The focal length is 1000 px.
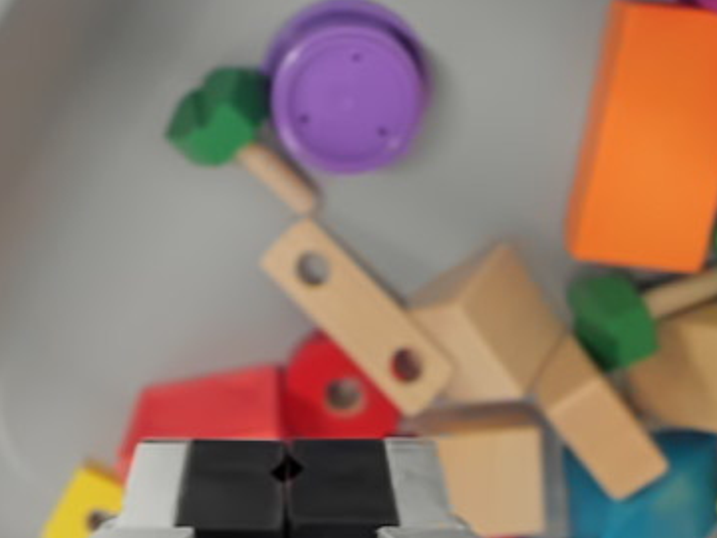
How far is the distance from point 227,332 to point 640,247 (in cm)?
15.5

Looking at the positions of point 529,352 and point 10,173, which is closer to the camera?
point 10,173

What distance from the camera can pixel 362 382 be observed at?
14.96 inches

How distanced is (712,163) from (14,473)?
0.29 meters

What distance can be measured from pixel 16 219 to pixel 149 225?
0.05m

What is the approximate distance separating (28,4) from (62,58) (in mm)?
72

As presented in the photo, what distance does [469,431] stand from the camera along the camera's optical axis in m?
0.39

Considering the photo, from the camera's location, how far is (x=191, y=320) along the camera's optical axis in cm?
38.2

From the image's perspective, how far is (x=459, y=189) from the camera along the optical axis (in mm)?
371

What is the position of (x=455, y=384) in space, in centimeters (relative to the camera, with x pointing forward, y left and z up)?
(38.5, -3.7, -4.3)

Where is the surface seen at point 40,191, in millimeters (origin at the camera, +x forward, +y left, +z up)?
(361, 115, 28)

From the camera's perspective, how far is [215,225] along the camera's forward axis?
36.9 centimetres

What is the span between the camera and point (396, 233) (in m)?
0.38

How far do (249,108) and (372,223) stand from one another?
0.230 feet

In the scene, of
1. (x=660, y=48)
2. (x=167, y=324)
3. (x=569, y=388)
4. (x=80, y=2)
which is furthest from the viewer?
(x=167, y=324)

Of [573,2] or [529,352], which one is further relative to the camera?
[529,352]

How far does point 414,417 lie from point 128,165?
0.15m

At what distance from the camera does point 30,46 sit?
0.898 ft

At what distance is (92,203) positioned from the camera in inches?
14.33

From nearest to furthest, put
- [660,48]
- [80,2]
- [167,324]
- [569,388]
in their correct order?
[80,2], [660,48], [569,388], [167,324]

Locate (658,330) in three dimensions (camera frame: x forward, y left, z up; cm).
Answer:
(38.1, -11.1, -2.3)

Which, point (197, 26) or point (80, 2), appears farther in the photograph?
point (197, 26)

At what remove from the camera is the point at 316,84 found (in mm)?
321
